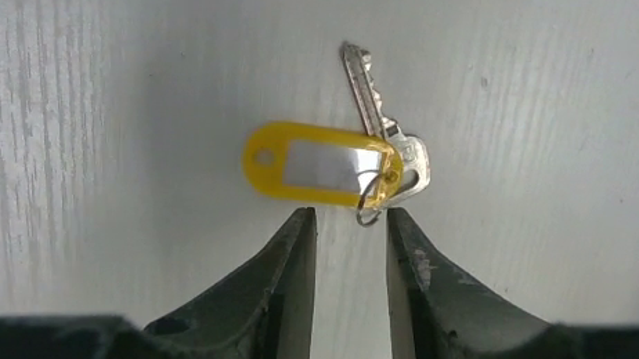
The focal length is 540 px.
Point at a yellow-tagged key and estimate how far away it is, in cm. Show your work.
Location: (295, 160)
Opposite edges: (244, 154), (400, 175)
Apparent size = sqrt((400 - 244)**2 + (175 - 154)**2) = 157 px
Actual size ~ 4.9 cm
Depth = focal length * actual size / apparent size = 540 * 4.9 / 157 = 16.9 cm
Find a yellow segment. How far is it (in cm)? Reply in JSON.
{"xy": [267, 149], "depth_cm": 15.3}
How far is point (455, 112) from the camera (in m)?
0.17
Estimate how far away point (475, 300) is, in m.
0.08
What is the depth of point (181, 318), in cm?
7.6
